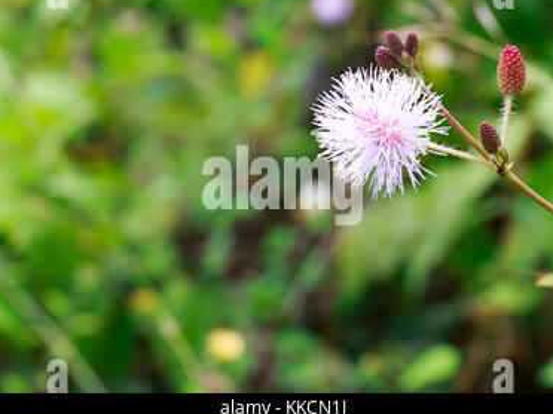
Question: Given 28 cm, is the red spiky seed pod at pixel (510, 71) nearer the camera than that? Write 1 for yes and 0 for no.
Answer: 1

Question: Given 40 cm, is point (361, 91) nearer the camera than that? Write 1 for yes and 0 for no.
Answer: 1

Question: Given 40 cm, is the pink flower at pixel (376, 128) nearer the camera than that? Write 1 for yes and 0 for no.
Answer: 1

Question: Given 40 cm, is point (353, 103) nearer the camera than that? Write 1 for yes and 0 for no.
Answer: 1

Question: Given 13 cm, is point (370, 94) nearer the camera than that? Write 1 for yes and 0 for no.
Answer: 0

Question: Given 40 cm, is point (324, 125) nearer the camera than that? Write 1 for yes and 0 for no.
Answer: 1

